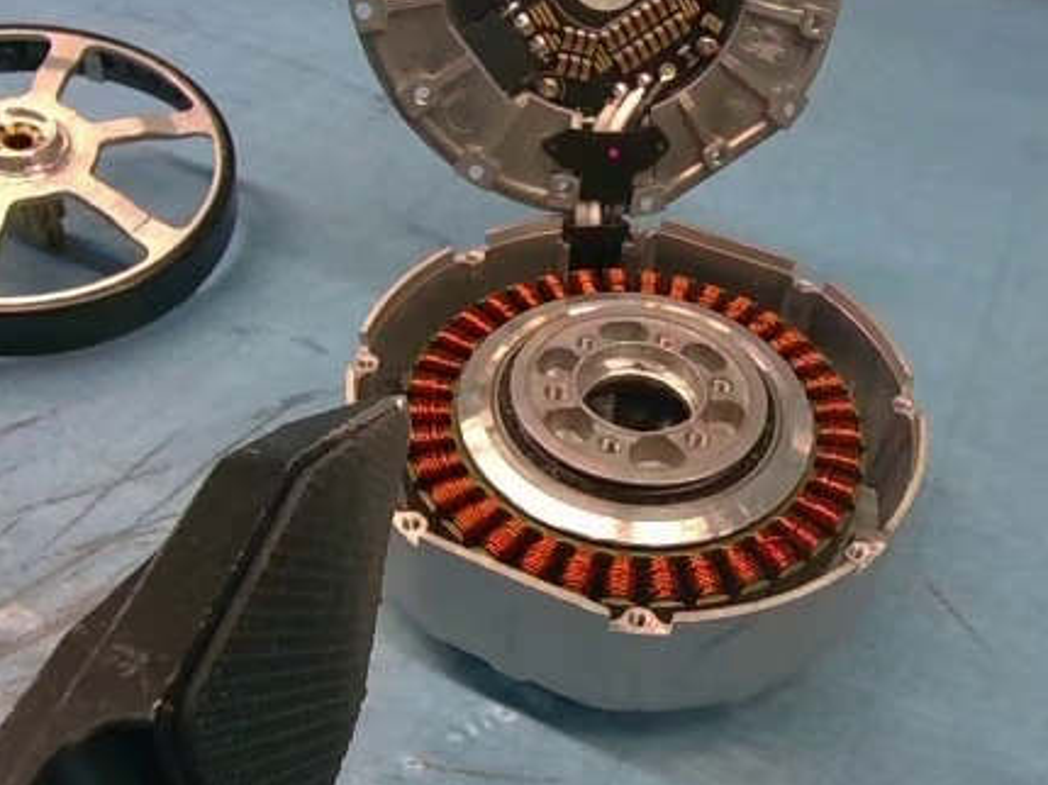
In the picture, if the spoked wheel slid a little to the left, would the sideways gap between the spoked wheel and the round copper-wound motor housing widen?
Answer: yes
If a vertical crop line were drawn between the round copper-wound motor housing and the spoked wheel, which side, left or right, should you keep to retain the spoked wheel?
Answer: left
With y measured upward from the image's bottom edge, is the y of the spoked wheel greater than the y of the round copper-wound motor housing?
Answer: yes
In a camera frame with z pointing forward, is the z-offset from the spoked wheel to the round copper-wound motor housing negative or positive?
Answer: negative
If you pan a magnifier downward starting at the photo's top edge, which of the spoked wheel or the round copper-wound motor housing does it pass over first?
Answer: the spoked wheel
